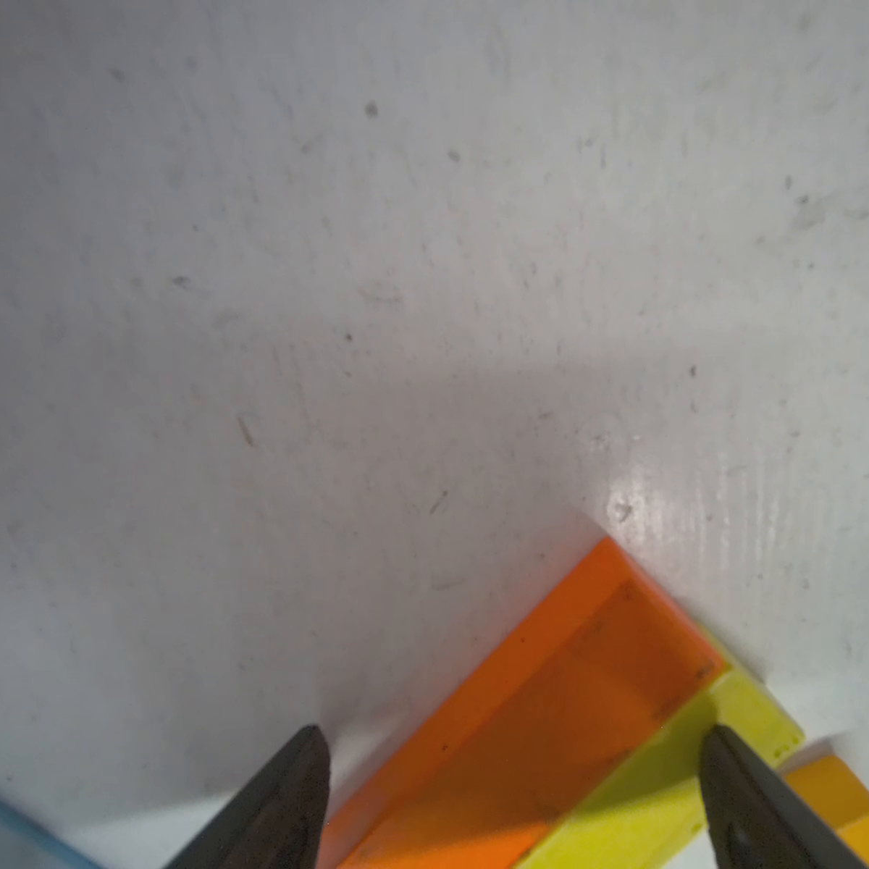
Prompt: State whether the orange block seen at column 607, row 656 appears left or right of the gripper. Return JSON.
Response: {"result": "right"}

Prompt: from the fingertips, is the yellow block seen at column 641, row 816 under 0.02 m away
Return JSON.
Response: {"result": false}

